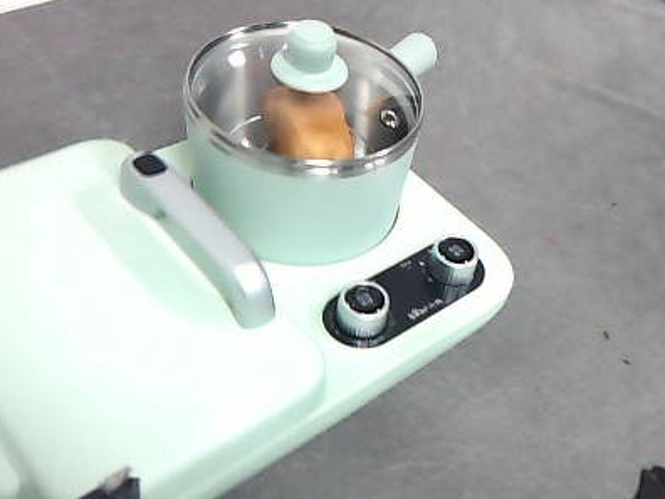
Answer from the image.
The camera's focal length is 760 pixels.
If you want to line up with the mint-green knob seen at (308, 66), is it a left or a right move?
I'd say left.
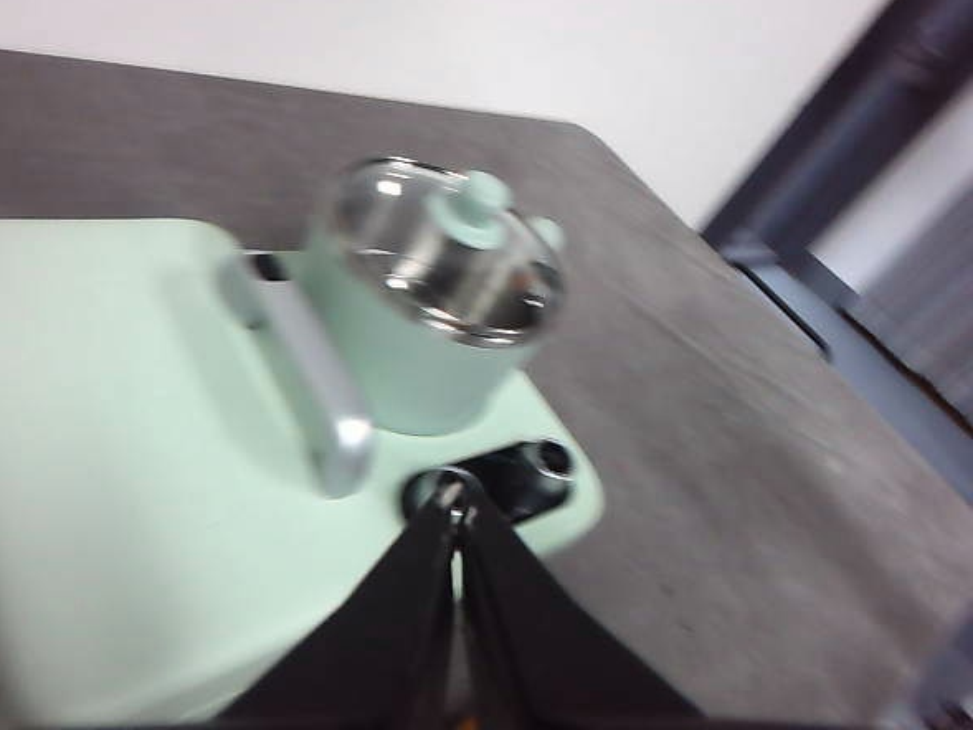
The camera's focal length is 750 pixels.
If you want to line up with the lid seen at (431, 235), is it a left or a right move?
I'd say left.
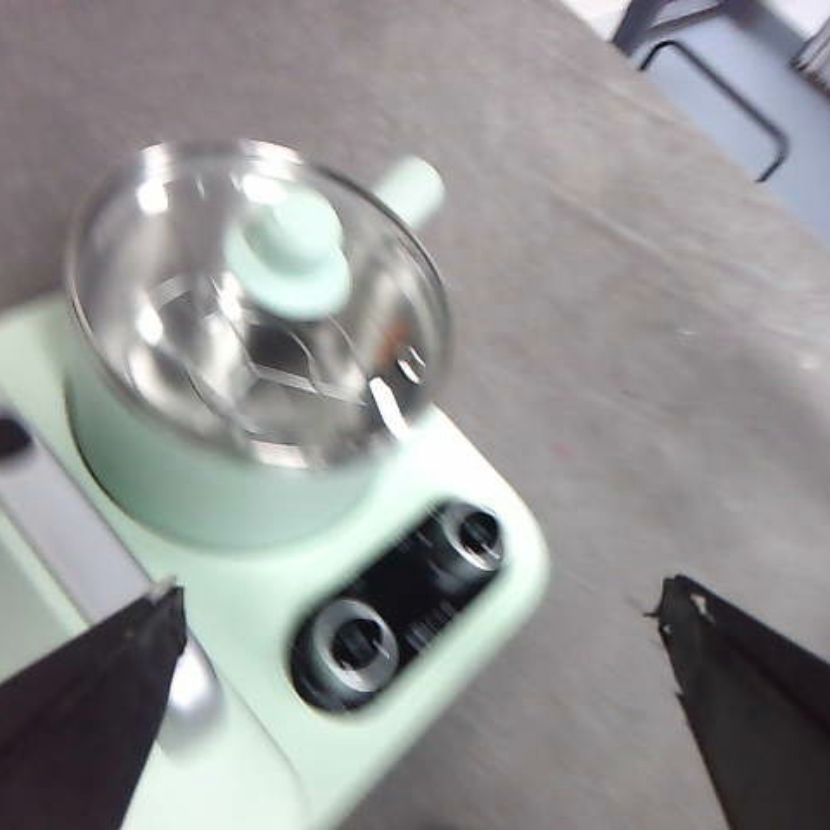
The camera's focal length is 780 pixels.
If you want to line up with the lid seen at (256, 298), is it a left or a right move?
I'd say left.
